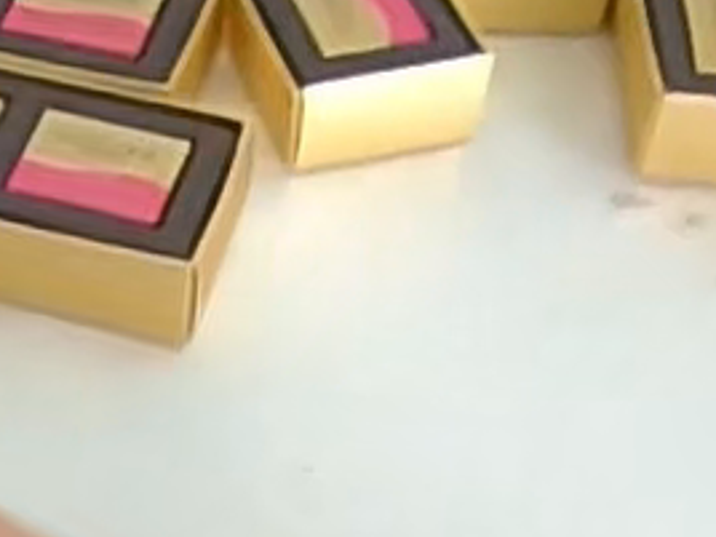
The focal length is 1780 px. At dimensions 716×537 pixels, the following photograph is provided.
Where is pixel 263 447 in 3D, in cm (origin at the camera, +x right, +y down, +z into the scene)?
(-2.2, 4.2, 41.6)

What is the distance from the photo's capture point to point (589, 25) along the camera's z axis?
52.9 cm

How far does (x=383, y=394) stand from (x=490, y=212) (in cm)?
7.6

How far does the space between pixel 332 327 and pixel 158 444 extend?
0.216ft

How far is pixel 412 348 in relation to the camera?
0.452 m

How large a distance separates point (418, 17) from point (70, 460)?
0.553ft

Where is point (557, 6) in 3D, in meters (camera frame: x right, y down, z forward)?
(0.056, -0.075, 0.525)

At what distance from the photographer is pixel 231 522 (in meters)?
0.395

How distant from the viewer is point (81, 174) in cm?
43.7

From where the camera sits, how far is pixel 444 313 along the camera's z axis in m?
0.463

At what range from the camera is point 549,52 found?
525 millimetres

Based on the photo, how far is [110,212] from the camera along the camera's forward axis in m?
0.429

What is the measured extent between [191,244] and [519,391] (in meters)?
0.089

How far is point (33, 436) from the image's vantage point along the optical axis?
0.395 metres

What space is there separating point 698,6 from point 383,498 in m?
0.175

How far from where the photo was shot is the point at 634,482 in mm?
432

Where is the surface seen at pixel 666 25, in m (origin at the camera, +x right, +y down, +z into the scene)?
(0.082, -0.066, 0.501)
